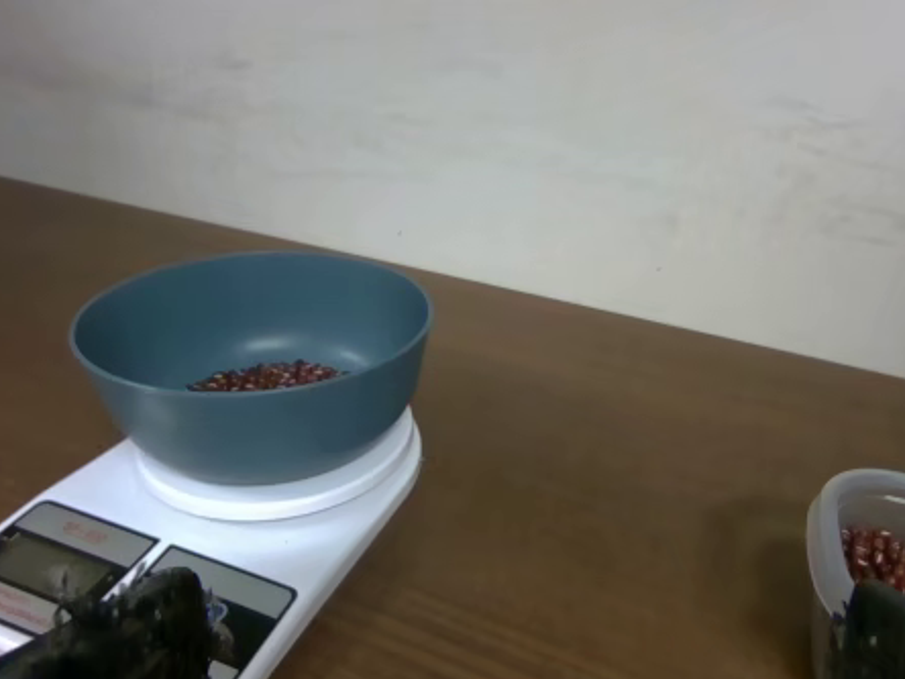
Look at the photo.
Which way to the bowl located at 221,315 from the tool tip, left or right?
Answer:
Left
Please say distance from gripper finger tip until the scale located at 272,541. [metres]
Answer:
About 0.247 m
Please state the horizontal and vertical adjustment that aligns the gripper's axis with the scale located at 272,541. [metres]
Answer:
Left by 0.121 m and down by 0.130 m
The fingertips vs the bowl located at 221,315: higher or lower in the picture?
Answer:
Lower
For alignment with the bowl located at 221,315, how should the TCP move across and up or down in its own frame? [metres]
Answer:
Left by 0.186 m and down by 0.064 m
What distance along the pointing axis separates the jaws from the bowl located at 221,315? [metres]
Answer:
About 0.297 m
